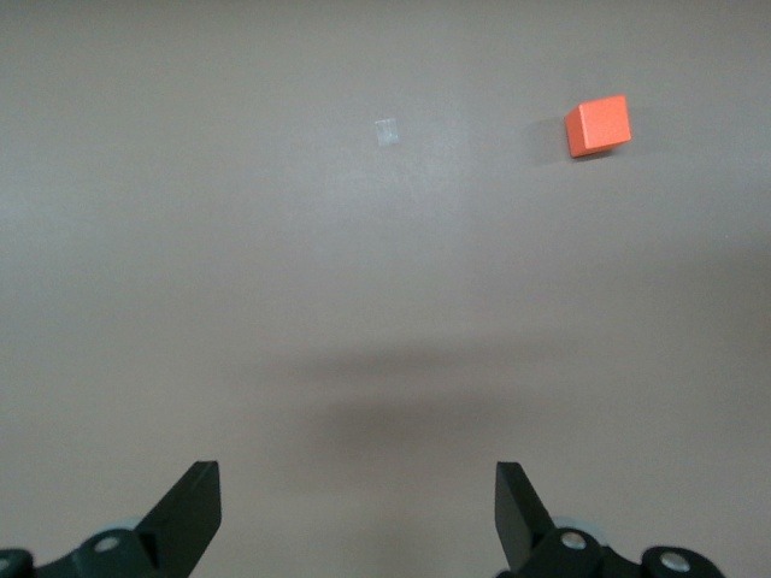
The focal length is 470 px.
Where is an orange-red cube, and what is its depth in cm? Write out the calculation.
Location: (598, 127)
Edge pixels: (592, 101), (603, 149)
Span in pixels = √((603 − 592)² + (149 − 101)²) = 49 px
True span ≈ 5.2 cm
Distance = focal length × true span / span in pixels = 470 × 5.2 / 49 = 49.9 cm
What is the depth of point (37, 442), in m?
0.618
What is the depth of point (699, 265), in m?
0.556
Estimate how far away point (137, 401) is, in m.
0.606
